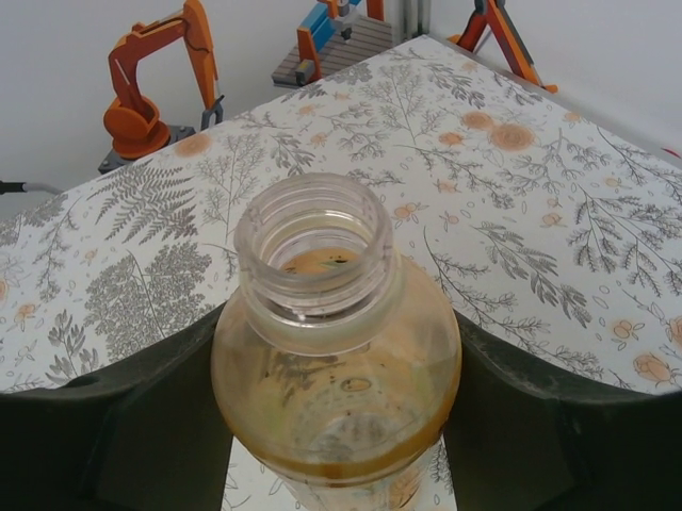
**Question:** Find the real distance, not the image one, between point 195,145 and point 246,253.
**Answer:** 419 millimetres

**Question:** Say the depth of point 84,93.
**Answer:** About 451 millimetres from the camera.

**Question:** Give me the depth of point 246,253.
**Answer:** About 85 millimetres.

**Question:** From the camera's point of view, which is nearer: point 150,258 or point 402,468?
**Answer:** The closer one is point 402,468.

